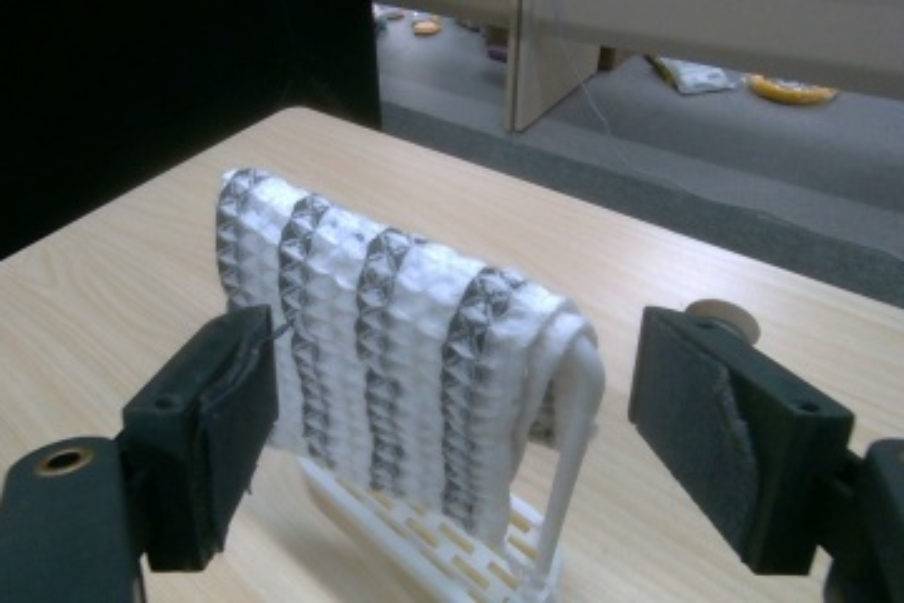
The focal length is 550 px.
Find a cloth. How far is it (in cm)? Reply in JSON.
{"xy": [428, 365], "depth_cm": 17.2}
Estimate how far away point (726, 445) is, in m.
0.074
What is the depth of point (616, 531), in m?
0.292
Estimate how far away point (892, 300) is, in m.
1.203
